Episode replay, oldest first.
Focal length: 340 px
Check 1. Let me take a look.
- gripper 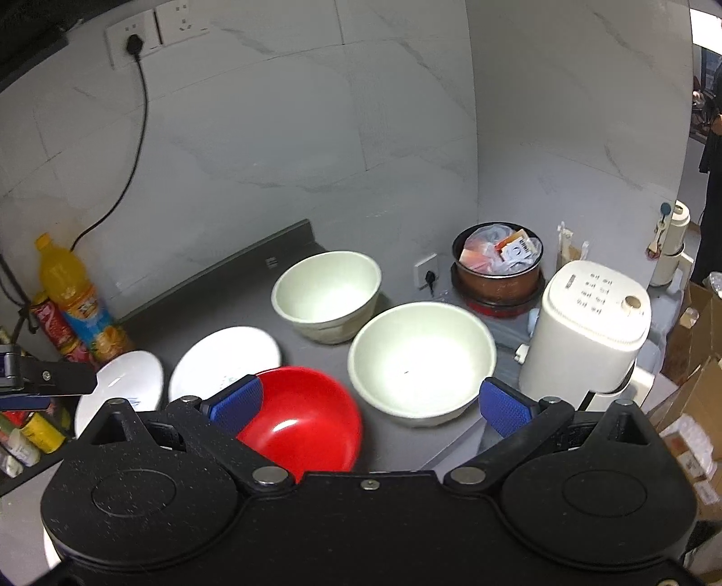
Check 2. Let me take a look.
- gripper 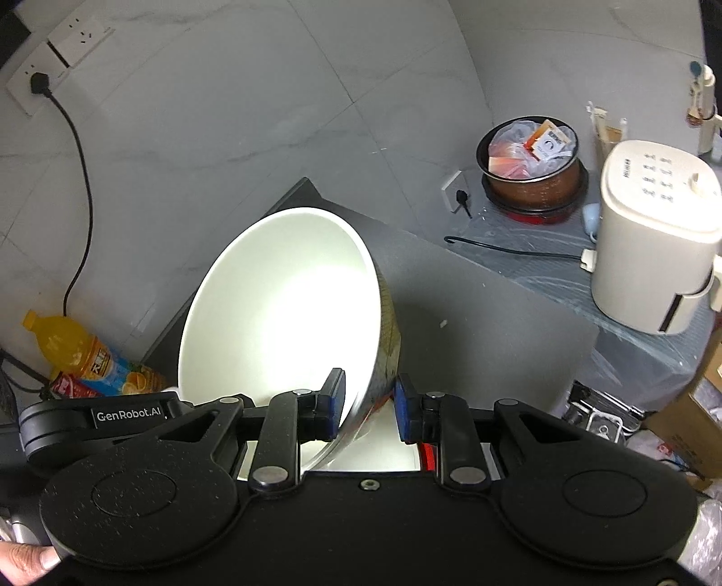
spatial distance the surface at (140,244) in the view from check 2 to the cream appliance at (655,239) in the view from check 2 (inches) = 27.2
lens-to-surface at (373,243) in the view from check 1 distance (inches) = 31.3
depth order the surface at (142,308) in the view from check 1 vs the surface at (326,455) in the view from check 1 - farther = surface at (142,308) in the view from check 1
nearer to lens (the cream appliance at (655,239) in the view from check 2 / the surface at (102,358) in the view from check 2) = cream appliance at (655,239) in the view from check 2
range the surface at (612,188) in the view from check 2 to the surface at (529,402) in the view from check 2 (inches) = 11.2
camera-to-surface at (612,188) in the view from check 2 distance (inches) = 12.3
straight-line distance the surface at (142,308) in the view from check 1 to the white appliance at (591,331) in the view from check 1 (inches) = 29.4
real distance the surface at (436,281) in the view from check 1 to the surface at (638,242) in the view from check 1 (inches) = 23.6
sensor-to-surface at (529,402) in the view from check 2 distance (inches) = 9.7
